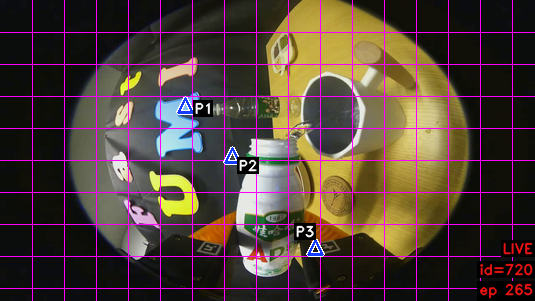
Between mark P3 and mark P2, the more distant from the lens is mark P2.
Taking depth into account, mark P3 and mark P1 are 75.0 cm apart.
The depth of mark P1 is 54.1 cm.
